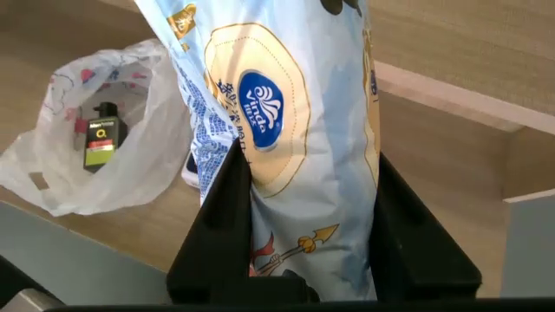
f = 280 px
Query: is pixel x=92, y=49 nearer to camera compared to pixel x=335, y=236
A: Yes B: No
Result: B
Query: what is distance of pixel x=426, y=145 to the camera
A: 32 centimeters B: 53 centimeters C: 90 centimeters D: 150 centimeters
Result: B
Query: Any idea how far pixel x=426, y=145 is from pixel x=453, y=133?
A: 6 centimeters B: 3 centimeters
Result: A
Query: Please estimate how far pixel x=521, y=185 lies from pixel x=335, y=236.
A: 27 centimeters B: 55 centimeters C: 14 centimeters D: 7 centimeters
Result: B
